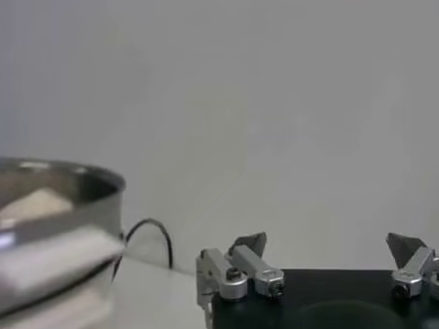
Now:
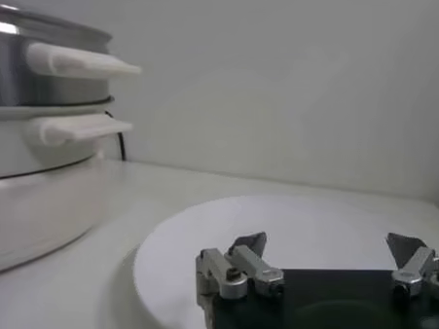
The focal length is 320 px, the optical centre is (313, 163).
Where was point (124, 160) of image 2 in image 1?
[170, 267]
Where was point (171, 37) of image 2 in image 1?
[220, 146]
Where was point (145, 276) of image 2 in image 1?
out of view
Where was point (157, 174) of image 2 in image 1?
[194, 292]
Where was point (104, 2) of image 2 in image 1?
[164, 115]
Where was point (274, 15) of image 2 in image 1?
[322, 123]
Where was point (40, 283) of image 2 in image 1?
out of view
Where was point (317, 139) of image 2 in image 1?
[374, 266]
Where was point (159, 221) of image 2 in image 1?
out of view
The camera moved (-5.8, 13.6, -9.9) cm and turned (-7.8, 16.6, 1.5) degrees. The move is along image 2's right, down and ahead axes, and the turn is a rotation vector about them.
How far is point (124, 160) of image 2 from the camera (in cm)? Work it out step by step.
Match in image 1: (170, 267)
Lens distortion: small
Corrected for the turn = (170, 267) rotated by (7.8, -16.6, -1.5) degrees = (50, 241)
Parallax in y = 241 − 160 = 81 px
Pixels from centre = 241 − 163 = 78 px
Depth = (focal length × move down − pixels from centre × move ahead) / parallax = (320 × 13.6 − 78 × (-9.9)) / 81 = (4352 − (-772.2)) / 81 = 5124.2 / 81 = 63.3 cm
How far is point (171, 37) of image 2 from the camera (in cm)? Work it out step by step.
Match in image 1: (220, 146)
Lens distortion: small
Corrected for the turn = (220, 146) rotated by (7.8, -16.6, -1.5) degrees = (103, 100)
Parallax in x = 103 − 171 = -68 px
Pixels from centre = 103 − 313 = -210 px
Depth = (focal length × move right − pixels from centre × move ahead) / parallax = (320 × (-5.8) − (-210) × (-9.9)) / (-68) = (-1856 − 2079) / (-68) = -3935 / (-68) = 57.9 cm
